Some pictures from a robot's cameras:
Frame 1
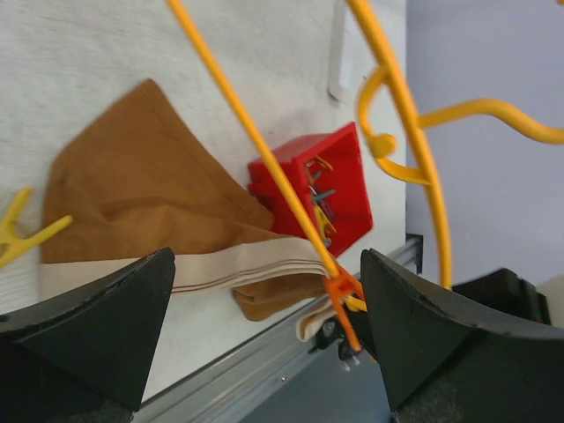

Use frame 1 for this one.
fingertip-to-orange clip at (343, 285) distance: 11 cm
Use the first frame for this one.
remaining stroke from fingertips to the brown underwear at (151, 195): 12 cm
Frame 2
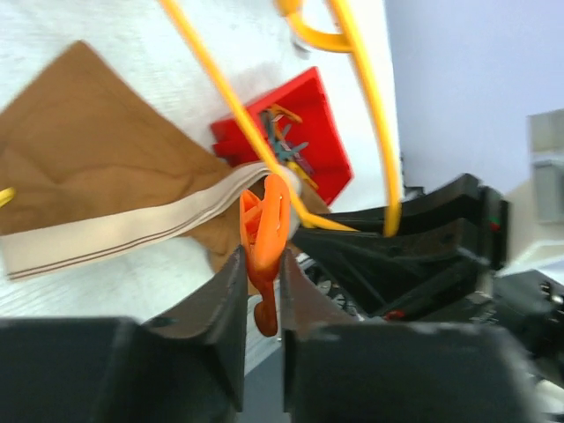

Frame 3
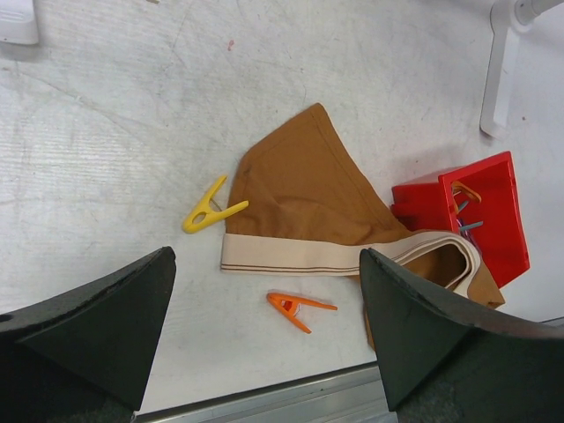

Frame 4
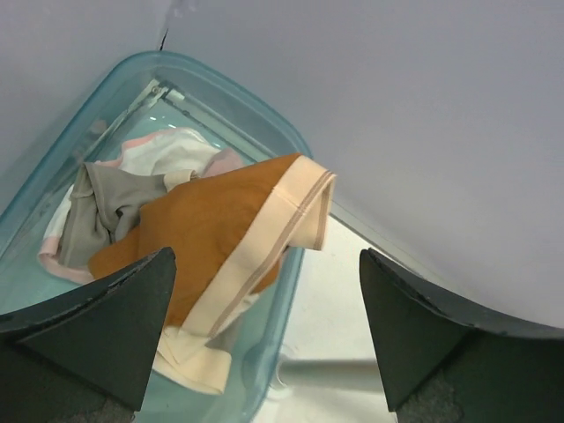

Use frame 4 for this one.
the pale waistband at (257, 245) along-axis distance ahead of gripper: 8 cm
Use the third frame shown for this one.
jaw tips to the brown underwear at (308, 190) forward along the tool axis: 16 cm
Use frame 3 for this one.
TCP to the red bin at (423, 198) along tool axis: 16 cm
